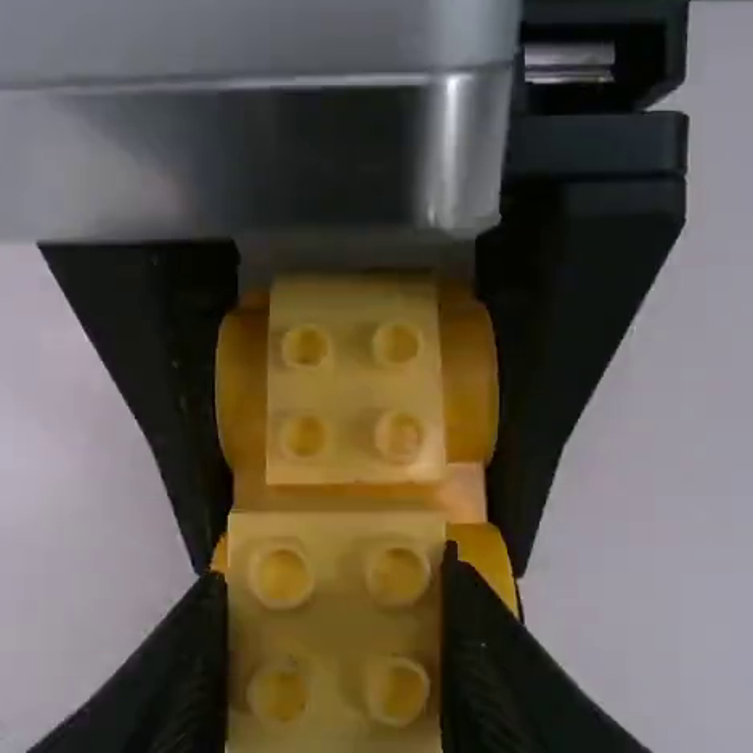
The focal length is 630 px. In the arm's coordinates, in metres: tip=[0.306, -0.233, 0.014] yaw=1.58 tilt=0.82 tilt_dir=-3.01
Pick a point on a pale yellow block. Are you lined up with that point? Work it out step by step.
Pale yellow block: at (333, 671)
Going straight down, the gripper lands at: (338, 601)
Error right in the image ≈ 0.000 m
Error up in the image ≈ -0.009 m
Image right, in the arm's axes = (cos(yaw), sin(yaw)) = (cos(1.58), sin(1.58)) = (-0.009, 1.000)
Image up, in the arm's axes = (-sin(yaw), cos(yaw)) = (-1.000, -0.009)
Move = error right · image right + error up · image up = 0.000 · (-0.009, 1.000) + (-0.009) · (-1.000, -0.009) = (0.009, 0.000) m
New position = tip + move = (0.306, -0.233) + (0.009, 0.000) = (0.315, -0.233) m
Length of the move = √(0.009² + 0.000²) = 0.009 m
Lined up (within 0.02 m)? 0.009 < 0.02, so yes
